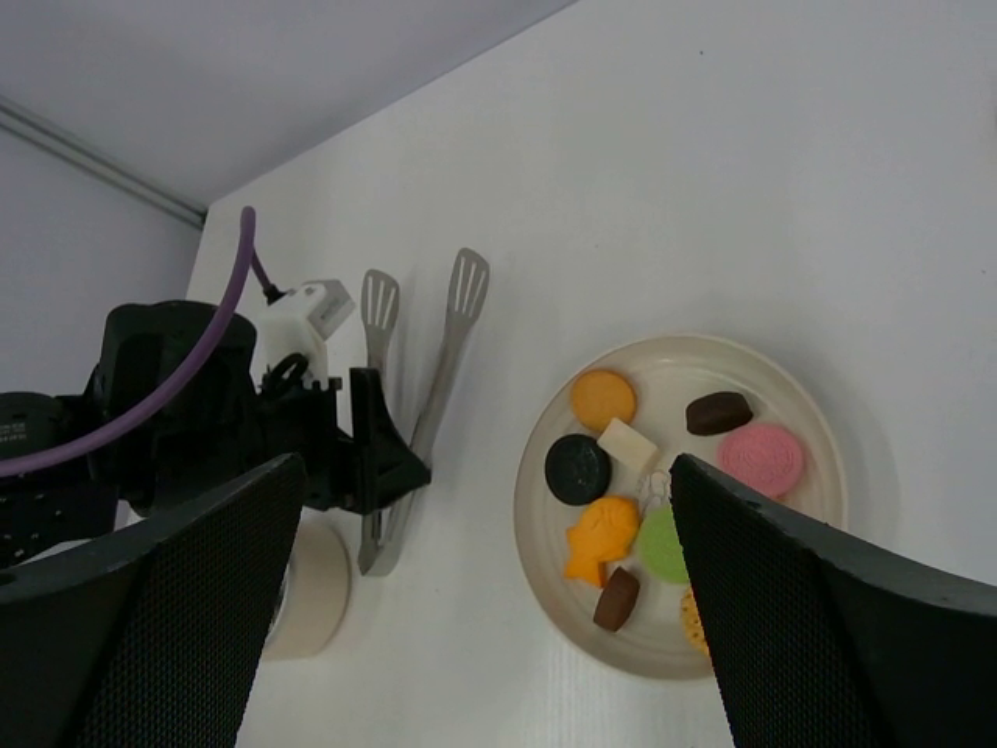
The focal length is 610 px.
Prompt: How far does the pale plate at (538, 564) sit to either side of the jaws in inches?
Response: right: 1.2

Prompt: How far must the jaws travel forward to reach the level of the pale plate at (538, 564) in inches?
Response: 3.1

